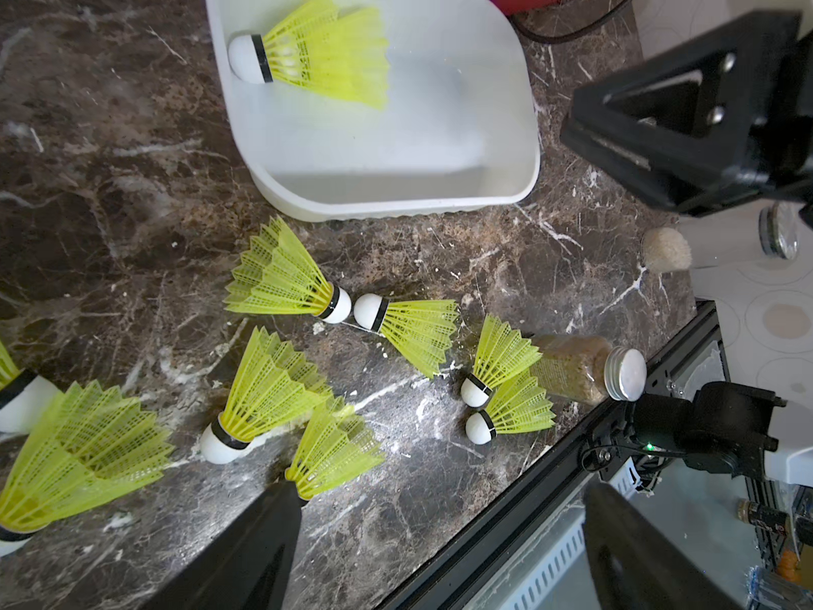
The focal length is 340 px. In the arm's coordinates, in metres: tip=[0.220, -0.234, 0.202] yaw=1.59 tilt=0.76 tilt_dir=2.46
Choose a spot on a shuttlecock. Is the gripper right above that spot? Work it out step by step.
Shuttlecock: at (96, 448)
Spot straight below the gripper: (320, 405)
Offset right in the image: about -0.115 m
Offset up in the image: about -0.019 m
Image right, in the arm's axes = (cos(yaw), sin(yaw)) = (cos(1.59), sin(1.59)) = (-0.019, 1.000)
Image up, in the arm's axes = (-sin(yaw), cos(yaw)) = (-1.000, -0.019)
Move = offset right * image right + offset up * image up = -0.115 * (-0.019, 1.000) + (-0.019) * (-1.000, -0.019) = (0.021, -0.115) m
New position = tip + move = (0.220, -0.234) + (0.021, -0.115) = (0.241, -0.349) m
Distance to move = sqrt(0.021^2 + (-0.115)^2) = 0.117 m
Lined up (within 0.02 m)? 0.117 >= 0.02, so no
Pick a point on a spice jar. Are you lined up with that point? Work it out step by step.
Spice jar: at (588, 371)
Spot straight below the gripper: (320, 405)
Offset right in the image: about 0.219 m
Offset up in the image: about 0.012 m
Image right, in the arm's axes = (cos(yaw), sin(yaw)) = (cos(1.59), sin(1.59)) = (-0.019, 1.000)
Image up, in the arm's axes = (-sin(yaw), cos(yaw)) = (-1.000, -0.019)
Move = offset right * image right + offset up * image up = 0.219 * (-0.019, 1.000) + 0.012 * (-1.000, -0.019) = (-0.016, 0.219) m
New position = tip + move = (0.220, -0.234) + (-0.016, 0.219) = (0.204, -0.015) m
Distance to move = sqrt((-0.016)^2 + 0.219^2) = 0.220 m
Lined up (within 0.02 m)? 0.220 >= 0.02, so no
